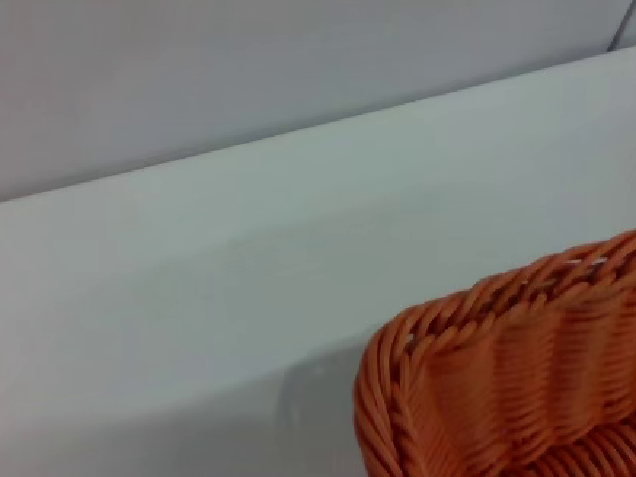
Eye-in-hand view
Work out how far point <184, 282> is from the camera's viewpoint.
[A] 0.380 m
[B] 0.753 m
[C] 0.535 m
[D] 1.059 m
[A]

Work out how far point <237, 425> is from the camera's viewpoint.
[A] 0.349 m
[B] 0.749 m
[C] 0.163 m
[A]

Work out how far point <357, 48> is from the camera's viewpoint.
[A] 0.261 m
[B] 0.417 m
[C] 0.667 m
[B]

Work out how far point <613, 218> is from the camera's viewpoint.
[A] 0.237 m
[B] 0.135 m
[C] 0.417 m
[C]

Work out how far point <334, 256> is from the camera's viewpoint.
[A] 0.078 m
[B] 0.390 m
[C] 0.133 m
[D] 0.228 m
[B]

